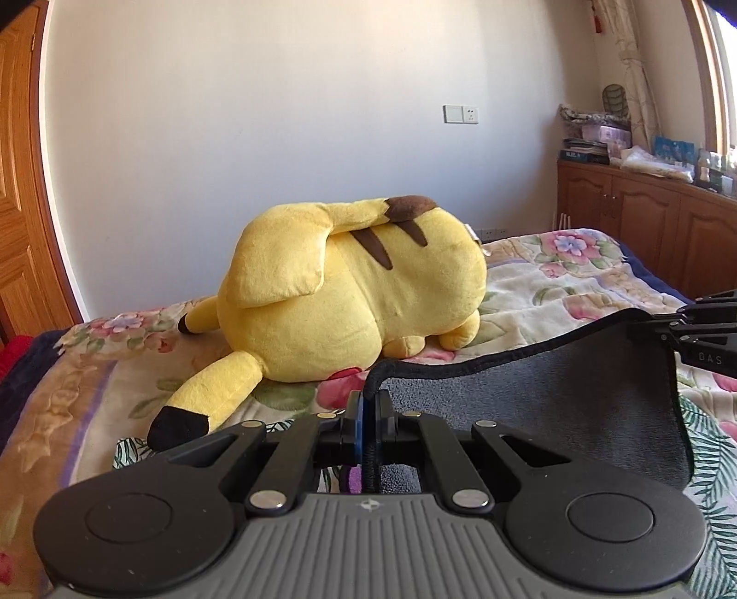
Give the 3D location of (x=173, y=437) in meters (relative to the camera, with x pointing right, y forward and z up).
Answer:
(-0.209, 0.304, -0.125)

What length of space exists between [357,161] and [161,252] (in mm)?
932

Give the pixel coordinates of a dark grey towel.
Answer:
(543, 391)

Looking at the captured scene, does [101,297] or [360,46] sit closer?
[360,46]

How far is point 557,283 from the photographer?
0.653 meters

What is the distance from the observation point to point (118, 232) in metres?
1.174

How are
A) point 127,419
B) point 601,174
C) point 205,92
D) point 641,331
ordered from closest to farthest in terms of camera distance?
point 641,331, point 127,419, point 205,92, point 601,174

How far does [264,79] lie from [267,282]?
1.192m

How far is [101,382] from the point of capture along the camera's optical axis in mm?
412

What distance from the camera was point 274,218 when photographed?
0.397 meters

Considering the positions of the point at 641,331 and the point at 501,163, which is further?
the point at 501,163

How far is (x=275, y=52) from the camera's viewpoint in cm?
102.1

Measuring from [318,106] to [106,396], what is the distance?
1.256 m

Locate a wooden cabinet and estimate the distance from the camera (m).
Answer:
(644,221), 1.057 m

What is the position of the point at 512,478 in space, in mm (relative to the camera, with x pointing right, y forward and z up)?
(32, 67, -36)

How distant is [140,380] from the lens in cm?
43.9

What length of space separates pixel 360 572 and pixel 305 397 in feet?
1.222

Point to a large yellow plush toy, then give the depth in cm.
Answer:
[359, 286], 43.7 cm

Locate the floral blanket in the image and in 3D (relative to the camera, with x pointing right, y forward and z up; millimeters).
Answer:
[552,271], at (413, 706, 110)

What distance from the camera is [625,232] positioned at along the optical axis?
1.183m

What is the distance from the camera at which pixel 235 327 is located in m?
0.396
